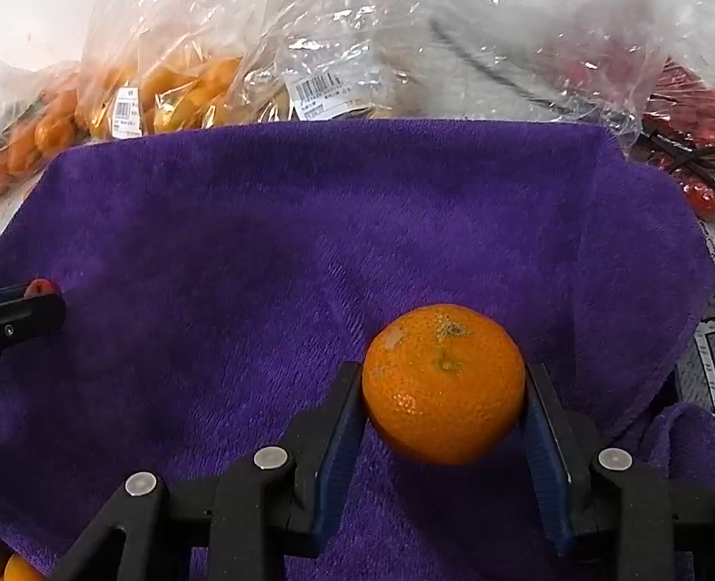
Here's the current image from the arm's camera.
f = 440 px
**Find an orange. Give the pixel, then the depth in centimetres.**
x=443, y=383, 9.3 cm

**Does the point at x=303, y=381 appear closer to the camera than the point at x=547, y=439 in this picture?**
No.

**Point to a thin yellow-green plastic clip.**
There isn't a thin yellow-green plastic clip in this view.

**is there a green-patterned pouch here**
No.

